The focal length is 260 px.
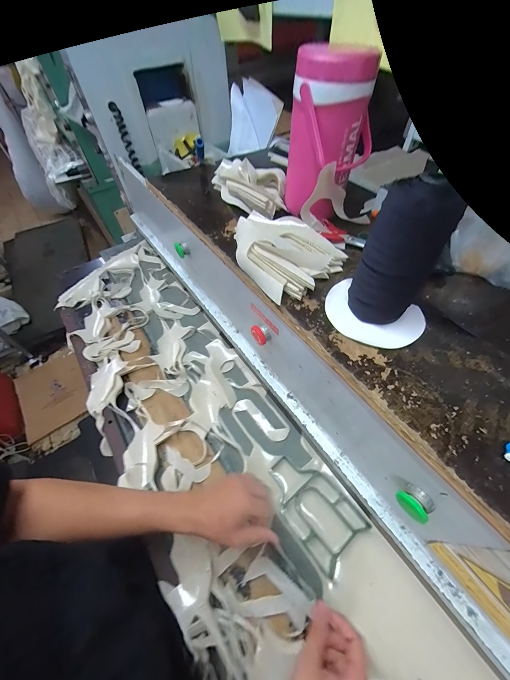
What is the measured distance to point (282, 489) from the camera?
504 millimetres

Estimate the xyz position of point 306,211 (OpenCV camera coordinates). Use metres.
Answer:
(0.094, -0.233, 0.479)

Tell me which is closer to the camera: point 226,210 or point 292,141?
point 292,141

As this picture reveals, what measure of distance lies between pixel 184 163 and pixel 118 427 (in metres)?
0.827

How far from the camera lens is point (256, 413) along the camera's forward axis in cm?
60.3

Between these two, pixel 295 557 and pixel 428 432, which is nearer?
pixel 428 432

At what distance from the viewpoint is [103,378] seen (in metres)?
0.653

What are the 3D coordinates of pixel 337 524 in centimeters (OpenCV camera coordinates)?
(15.0, 33.5, 47.9)

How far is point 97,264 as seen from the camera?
1.008 meters

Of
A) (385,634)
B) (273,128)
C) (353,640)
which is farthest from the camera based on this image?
(273,128)

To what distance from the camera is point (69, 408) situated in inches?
70.24

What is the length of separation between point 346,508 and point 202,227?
608 mm

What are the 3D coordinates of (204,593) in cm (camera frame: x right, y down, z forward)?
(-7.8, 39.0, 40.6)

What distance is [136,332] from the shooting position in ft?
2.544

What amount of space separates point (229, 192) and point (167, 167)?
51.3cm

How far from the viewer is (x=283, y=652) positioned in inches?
15.45

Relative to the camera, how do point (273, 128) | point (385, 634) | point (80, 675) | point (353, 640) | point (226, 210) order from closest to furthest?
point (80, 675) → point (353, 640) → point (385, 634) → point (226, 210) → point (273, 128)

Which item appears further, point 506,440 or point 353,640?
point 353,640

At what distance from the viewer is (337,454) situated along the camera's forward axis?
0.470 metres

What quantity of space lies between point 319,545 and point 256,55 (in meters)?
1.351

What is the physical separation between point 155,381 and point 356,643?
0.573m

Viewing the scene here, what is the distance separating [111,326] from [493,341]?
868 millimetres

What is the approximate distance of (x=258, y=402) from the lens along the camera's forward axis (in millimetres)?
638
